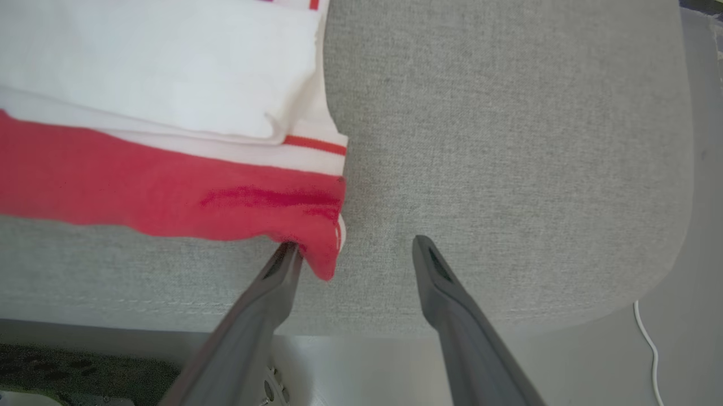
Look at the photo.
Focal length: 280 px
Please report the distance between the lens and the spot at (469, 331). Approx. 2.7in.
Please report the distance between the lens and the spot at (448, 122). Approx. 5.1in.
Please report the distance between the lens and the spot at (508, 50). Approx. 5.2in.
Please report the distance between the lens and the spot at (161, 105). Approx. 3.5in.
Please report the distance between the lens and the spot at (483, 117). Approx. 5.2in.
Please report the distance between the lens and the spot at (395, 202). Approx. 5.1in.
